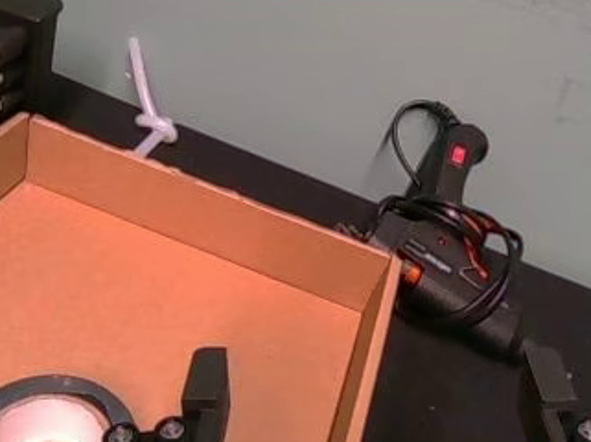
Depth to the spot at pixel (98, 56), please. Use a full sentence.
From the viewpoint of this photo, the spot at pixel (98, 56) is 457 mm away.

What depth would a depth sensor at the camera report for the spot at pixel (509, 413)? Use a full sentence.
In camera coordinates, the spot at pixel (509, 413) has a depth of 342 mm.

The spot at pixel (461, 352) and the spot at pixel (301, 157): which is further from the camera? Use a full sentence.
Comparing how far the spot at pixel (461, 352) and the spot at pixel (301, 157) are from the camera, the farther is the spot at pixel (301, 157).

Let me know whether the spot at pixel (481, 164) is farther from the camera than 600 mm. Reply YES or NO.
NO

